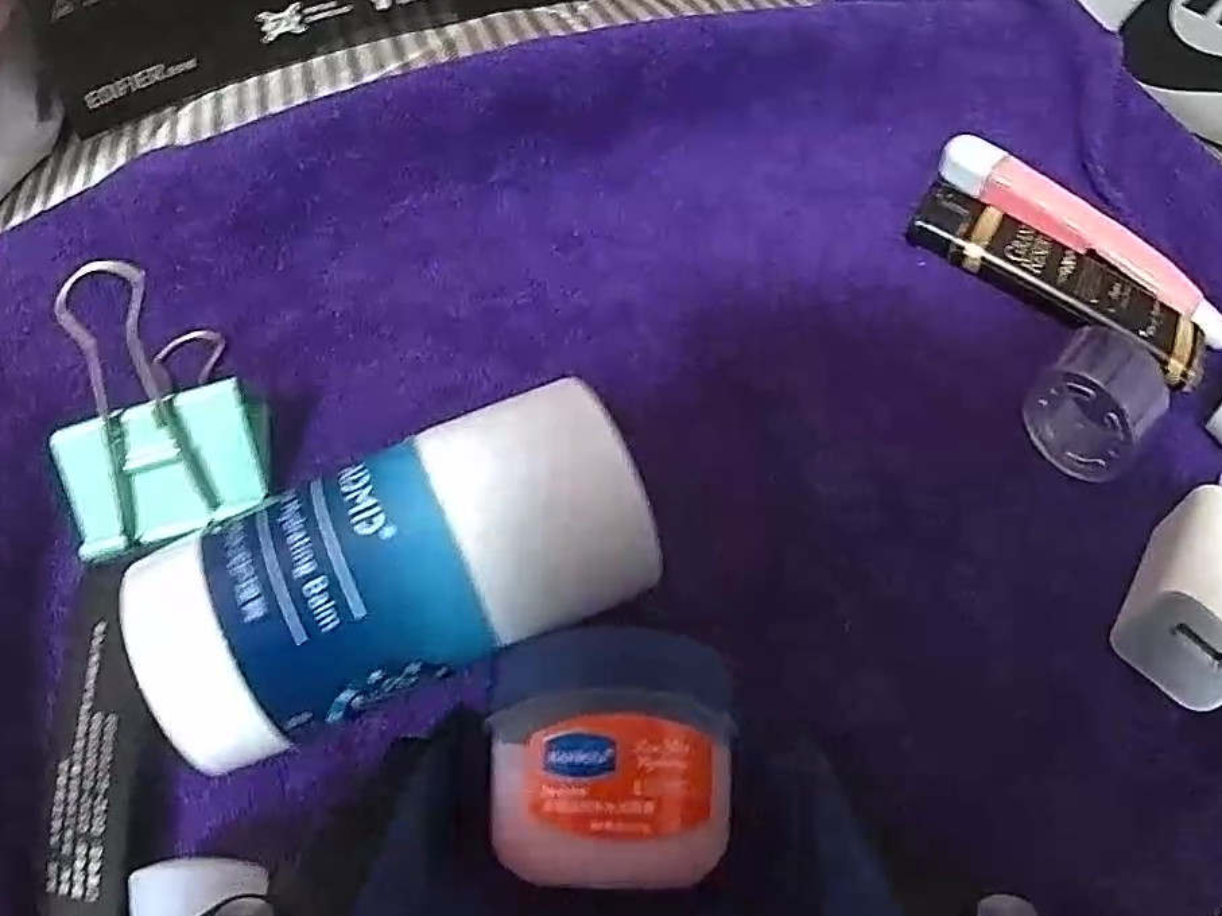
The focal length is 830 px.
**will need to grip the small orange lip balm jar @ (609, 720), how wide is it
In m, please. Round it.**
0.03 m

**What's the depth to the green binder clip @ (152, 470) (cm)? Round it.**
14 cm

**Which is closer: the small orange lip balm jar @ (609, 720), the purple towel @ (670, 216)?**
the small orange lip balm jar

